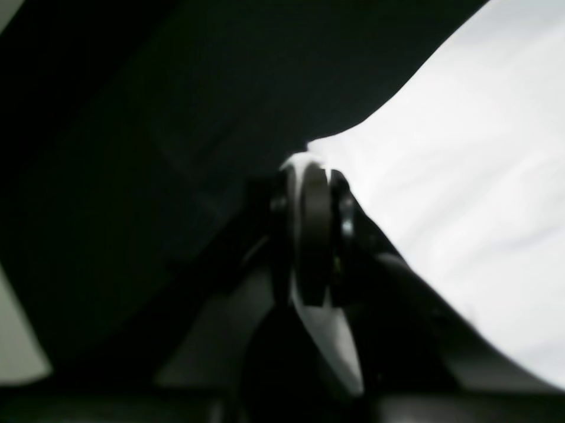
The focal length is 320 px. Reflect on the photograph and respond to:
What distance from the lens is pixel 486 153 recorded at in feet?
0.651

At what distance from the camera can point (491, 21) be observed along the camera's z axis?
0.202 m

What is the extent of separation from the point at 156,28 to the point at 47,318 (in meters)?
0.290

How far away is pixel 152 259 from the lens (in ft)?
0.949

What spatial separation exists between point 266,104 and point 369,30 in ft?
0.309

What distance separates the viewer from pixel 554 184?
18.2cm

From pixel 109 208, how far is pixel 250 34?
19.9 centimetres

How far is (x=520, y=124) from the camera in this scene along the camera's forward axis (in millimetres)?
191

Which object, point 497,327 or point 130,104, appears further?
point 130,104

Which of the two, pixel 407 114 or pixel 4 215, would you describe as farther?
pixel 4 215

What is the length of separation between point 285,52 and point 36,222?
0.289 metres

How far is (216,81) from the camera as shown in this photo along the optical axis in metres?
0.280

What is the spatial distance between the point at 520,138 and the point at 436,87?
6.3 centimetres

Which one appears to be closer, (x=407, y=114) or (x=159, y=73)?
(x=407, y=114)

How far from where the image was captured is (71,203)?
32.2 cm

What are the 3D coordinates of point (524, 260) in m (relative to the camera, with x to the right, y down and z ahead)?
(0.150, 0.030, 0.186)

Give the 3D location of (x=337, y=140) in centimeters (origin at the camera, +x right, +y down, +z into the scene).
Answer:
(4.2, -5.3, 23.6)

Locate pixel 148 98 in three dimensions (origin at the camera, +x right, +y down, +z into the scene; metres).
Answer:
(-0.121, -0.103, 0.304)

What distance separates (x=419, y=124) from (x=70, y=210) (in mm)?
319

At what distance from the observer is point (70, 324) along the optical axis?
0.309 m

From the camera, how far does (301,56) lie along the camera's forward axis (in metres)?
0.253
